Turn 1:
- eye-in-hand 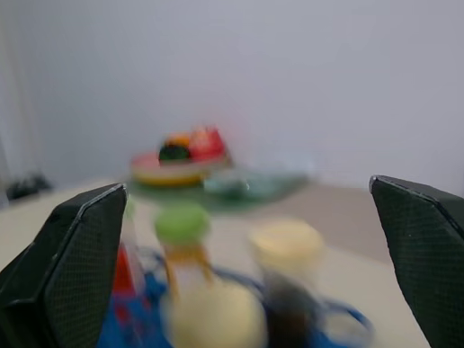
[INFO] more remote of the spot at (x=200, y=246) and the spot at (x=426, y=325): the spot at (x=200, y=246)
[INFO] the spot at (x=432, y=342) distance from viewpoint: 7.4 cm
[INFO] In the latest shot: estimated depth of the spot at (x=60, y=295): 5.9 cm
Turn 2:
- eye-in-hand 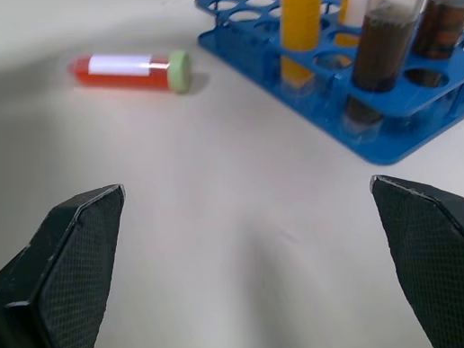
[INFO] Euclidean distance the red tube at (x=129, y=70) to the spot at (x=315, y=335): 24.6 cm
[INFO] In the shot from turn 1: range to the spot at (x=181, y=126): 82.4 cm
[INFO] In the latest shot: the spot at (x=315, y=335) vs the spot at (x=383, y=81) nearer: the spot at (x=315, y=335)
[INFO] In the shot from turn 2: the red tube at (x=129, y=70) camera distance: 29.8 cm
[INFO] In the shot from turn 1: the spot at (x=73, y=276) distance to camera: 6.4 cm
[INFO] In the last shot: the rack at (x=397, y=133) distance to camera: 26.1 cm
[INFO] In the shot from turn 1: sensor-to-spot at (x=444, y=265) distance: 7.0 cm
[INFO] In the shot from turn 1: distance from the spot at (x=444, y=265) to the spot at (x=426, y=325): 1.6 cm
